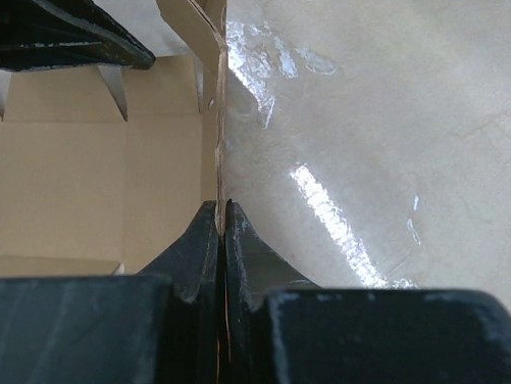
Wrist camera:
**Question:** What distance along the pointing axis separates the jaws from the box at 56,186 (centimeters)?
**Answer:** The box at 56,186 is 8.9 centimeters ahead.

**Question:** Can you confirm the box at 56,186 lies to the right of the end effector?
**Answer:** No.

